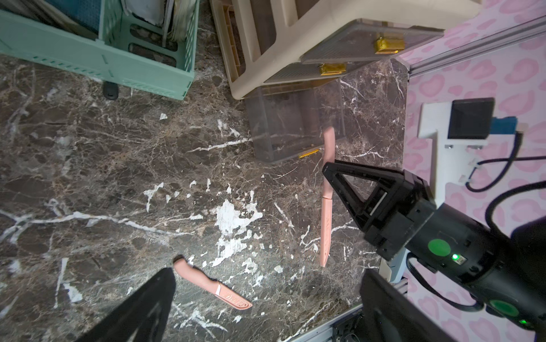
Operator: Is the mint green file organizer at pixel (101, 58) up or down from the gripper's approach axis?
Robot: Shift up.
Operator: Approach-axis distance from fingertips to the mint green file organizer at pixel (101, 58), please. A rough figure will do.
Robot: About 6 inches along the axis.
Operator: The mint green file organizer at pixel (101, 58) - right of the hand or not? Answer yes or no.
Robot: No.
